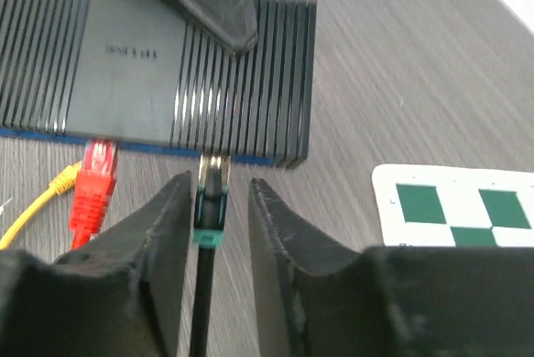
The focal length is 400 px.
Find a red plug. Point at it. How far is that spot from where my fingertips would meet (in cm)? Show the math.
Where the fingertips would meet: at (215, 184), depth ≈ 14.9 cm
Red plug: at (96, 180), depth ≈ 14.6 cm
Forward = object depth - fingertip depth = 14.6 - 14.9 = -0.3 cm
Right of the fingertips ≈ -4.4 cm
Down from the fingertips ≈ -0.2 cm
Distance = √(forward² + right² + down²) = √((-0.3)² + (-4.4)² + (-0.2)²) = 4.4 cm
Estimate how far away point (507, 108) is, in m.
0.405
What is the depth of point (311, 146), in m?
0.358
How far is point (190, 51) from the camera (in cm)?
15.0
